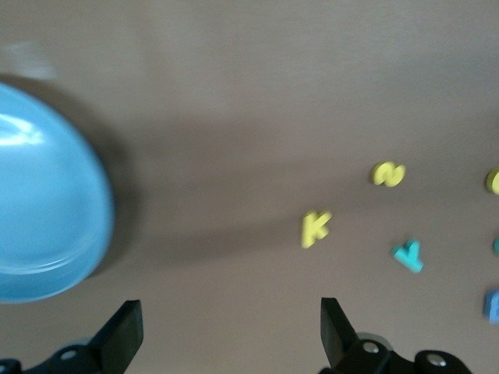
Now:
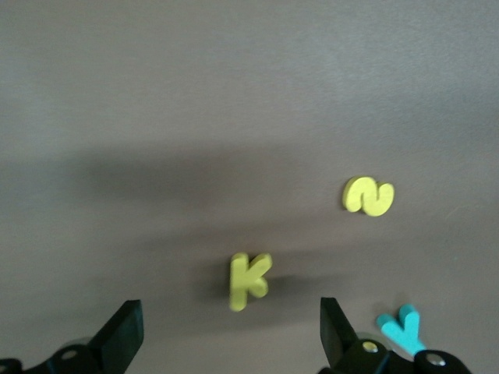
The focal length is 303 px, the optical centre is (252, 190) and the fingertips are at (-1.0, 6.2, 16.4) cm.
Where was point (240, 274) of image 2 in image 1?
[308, 225]
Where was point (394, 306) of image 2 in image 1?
[403, 240]
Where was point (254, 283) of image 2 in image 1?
[316, 231]
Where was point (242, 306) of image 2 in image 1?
[309, 245]
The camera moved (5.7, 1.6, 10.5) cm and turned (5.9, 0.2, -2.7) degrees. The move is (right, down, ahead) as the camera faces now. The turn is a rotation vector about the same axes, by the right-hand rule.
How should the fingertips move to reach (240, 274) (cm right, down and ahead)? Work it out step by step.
Same point in image 1: (308, 225)
Lens distortion: small
Corrected for the turn = (308, 225) rotated by (-5.9, -0.2, 2.7) degrees = (305, 260)
Disparity in x = 305 - 240 = 65 px
Pixels from centre = 305 - 252 = 53 px
Depth = (focal length * move right - pixels from centre * move ahead) / disparity = (303 * 5.7 - 53 * 10.5) / 65 = (1727.1 - 556.5) / 65 = 1170.6 / 65 = 18.0 cm
Right of the camera = (x - centre x) * depth / focal length = (240 - 252) * 18.0 / 303 = -0.7 cm
Down from the camera = (y - centre y) * depth / focal length = (274 - 190) * 18.0 / 303 = 5.0 cm
From the fingertips = (right, down, depth) - fingertips = (-0.7, 5.0, 18.0) - (-1.0, 6.2, 16.4) = (0.3, -1.2, 1.6) cm
Would closing now pinch that exact spot? no
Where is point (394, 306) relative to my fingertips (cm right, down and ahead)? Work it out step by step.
Same point in image 1: (403, 240)
Lens distortion: small
Corrected for the turn = (403, 240) rotated by (-5.9, -0.2, 2.7) degrees = (402, 280)
Disparity in y = 280 - 306 = -26 px
Pixels from centre = 280 - 190 = 90 px
Depth = (focal length * move down - pixels from centre * move ahead) / disparity = (303 * 1.6 - 90 * 10.5) / (-26) = (484.8 - 945) / (-26) = -460.2 / (-26) = 17.7 cm
Right of the camera ≈ 8.4 cm
Down from the camera ≈ 6.9 cm
From the fingertips = (right, down, depth) - fingertips = (8.4, 6.9, 17.7) - (-1.0, 6.2, 16.4) = (9.4, 0.7, 1.3) cm
Would closing now pinch that exact spot? no
